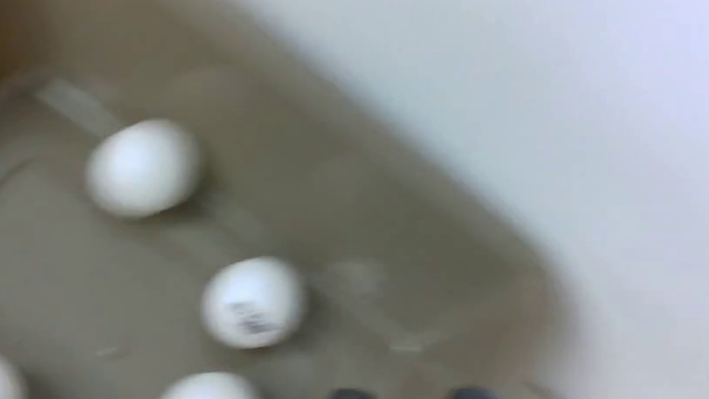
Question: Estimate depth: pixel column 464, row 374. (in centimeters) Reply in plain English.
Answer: The camera sees pixel column 464, row 374 at a depth of 33.7 cm.

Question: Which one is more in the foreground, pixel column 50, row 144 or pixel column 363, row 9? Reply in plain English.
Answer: Comparing pixel column 50, row 144 with pixel column 363, row 9, the nearer to the camera is pixel column 363, row 9.

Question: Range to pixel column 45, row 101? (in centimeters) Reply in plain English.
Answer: The distance from the camera to pixel column 45, row 101 is 38.4 cm.

